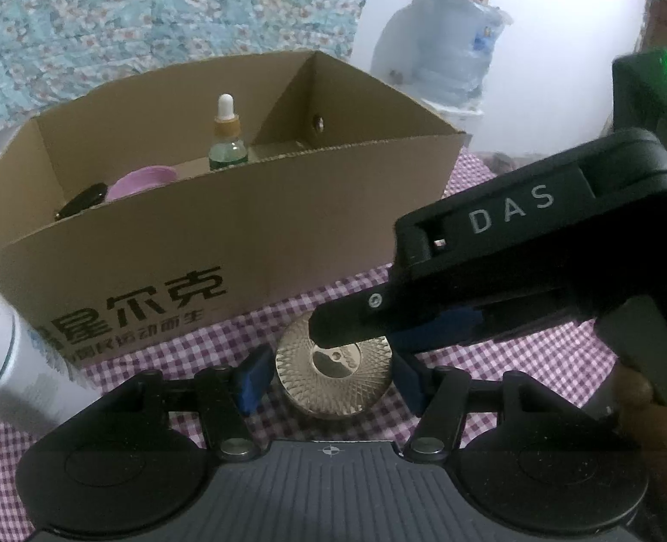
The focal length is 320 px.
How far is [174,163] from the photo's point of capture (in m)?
0.291

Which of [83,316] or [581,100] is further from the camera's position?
[581,100]

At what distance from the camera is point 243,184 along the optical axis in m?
0.124

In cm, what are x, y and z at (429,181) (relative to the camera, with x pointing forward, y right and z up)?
(18.3, 5.7, 5.4)

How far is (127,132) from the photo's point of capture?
23.9cm

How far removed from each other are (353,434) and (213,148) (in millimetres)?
214

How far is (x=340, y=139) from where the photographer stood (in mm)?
287

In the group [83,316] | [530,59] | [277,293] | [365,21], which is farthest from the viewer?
[530,59]

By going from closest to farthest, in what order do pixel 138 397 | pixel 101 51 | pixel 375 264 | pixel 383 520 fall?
pixel 383 520
pixel 138 397
pixel 375 264
pixel 101 51

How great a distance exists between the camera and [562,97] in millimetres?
1271

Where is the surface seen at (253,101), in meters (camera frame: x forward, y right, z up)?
(0.287, -0.080, 0.172)

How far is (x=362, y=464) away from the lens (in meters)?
0.056

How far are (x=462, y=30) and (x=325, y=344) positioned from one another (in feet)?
3.319

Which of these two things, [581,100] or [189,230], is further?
[581,100]

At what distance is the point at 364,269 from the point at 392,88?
134 mm

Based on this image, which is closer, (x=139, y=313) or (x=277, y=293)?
(x=139, y=313)

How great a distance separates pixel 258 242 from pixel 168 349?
0.281ft

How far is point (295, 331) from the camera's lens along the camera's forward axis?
13.1 centimetres

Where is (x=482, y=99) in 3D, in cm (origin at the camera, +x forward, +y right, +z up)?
(90.3, 50.7, 58.8)

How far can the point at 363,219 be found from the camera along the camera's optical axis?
0.599 ft

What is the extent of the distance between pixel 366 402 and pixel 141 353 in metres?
0.134

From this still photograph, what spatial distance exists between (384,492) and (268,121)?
339 mm

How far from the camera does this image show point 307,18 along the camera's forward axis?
0.718 m
